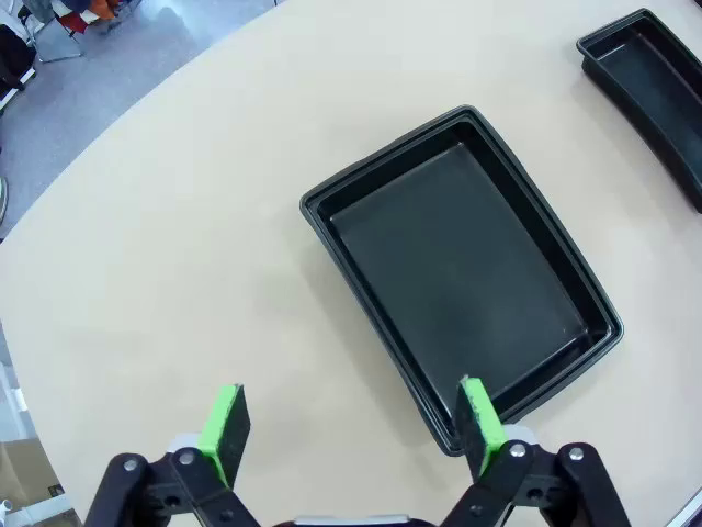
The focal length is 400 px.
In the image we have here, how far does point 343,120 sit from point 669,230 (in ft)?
0.912

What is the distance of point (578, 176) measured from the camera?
0.257 m

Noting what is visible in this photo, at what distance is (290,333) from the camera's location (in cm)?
26.6

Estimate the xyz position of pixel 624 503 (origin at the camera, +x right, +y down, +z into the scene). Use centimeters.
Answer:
(21.0, 18.0, 20.8)

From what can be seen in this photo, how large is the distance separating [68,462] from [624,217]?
527 millimetres

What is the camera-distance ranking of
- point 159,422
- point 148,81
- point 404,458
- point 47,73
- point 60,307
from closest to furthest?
1. point 404,458
2. point 159,422
3. point 60,307
4. point 148,81
5. point 47,73

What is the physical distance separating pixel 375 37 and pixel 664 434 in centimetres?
40.4

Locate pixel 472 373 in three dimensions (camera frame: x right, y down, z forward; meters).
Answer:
(0.080, 0.069, 0.244)

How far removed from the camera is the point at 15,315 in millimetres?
307

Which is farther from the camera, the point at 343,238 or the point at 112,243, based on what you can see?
the point at 112,243

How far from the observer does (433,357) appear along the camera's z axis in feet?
0.817

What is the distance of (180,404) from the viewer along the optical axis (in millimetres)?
267

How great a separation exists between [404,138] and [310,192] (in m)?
0.071

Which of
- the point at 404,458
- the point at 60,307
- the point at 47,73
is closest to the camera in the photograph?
the point at 404,458

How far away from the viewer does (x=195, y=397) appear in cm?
26.6

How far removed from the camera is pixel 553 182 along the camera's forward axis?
25.9cm

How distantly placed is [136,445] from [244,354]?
0.427ft

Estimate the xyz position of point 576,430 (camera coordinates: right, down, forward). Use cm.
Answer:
(15.8, 11.4, 22.7)

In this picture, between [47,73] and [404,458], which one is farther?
[47,73]

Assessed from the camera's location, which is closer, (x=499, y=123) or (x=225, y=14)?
(x=499, y=123)

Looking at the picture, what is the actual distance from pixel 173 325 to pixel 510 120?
304 mm

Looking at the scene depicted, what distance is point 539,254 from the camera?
0.250 meters

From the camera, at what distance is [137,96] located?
141.0 centimetres
